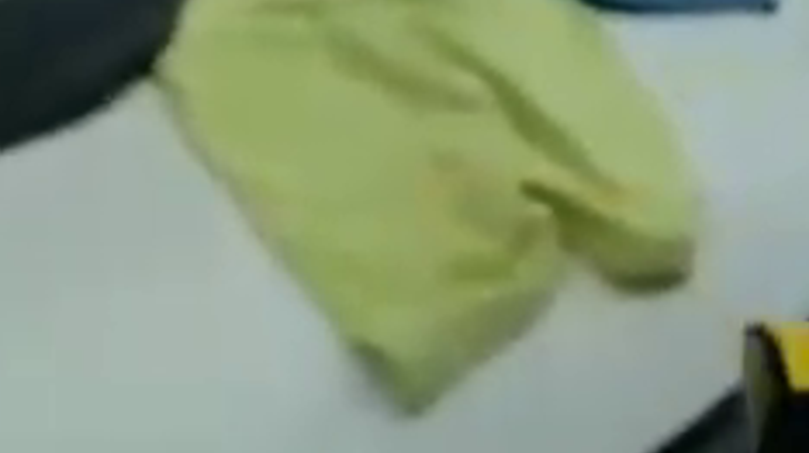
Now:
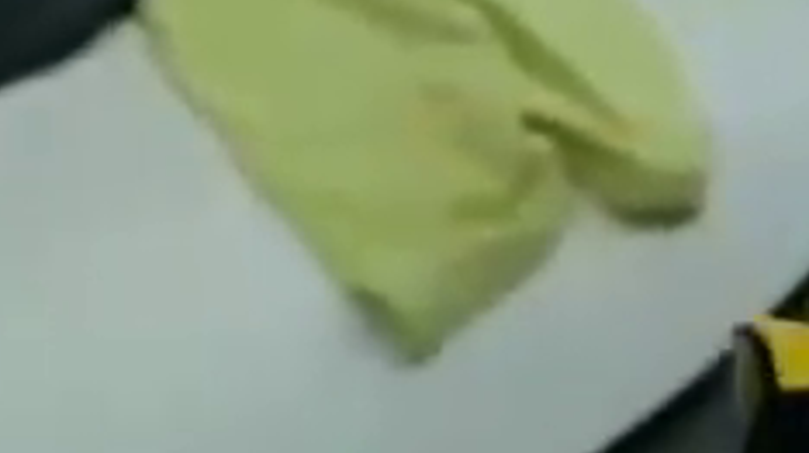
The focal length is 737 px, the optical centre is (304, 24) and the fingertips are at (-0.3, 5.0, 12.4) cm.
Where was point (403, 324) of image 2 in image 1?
[400, 375]
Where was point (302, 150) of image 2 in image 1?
[313, 212]
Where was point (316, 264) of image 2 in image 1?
[322, 320]
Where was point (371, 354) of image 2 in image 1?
[371, 406]
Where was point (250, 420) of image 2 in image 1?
out of view
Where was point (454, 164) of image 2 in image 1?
[456, 228]
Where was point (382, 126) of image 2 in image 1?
[390, 191]
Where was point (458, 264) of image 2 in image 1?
[455, 321]
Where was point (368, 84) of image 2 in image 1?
[378, 151]
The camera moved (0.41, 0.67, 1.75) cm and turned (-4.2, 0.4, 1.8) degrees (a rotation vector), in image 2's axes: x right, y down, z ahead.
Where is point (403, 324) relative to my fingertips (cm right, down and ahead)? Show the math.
Same point in image 1: (400, 375)
Lens distortion: too large to triangulate
Estimated depth ≈ 28.8 cm
Right of the camera ≈ 4.2 cm
Down from the camera ≈ 12.5 cm
Offset = (right, down, depth) - fingertips = (4.2, 12.5, 28.8) - (-0.3, 5.0, 12.4) = (4.5, 7.5, 16.4) cm
Would the fingertips close on that exact spot? no
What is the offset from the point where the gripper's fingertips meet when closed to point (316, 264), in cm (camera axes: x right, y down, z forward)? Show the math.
Same point in image 1: (322, 320)
Lens distortion: too large to triangulate
Estimated depth ≈ 30.5 cm
Right of the camera ≈ 0.5 cm
Down from the camera ≈ 10.3 cm
Offset = (right, down, depth) - fingertips = (0.5, 10.3, 30.5) - (-0.3, 5.0, 12.4) = (0.8, 5.3, 18.1) cm
Would the fingertips close on that exact spot? no
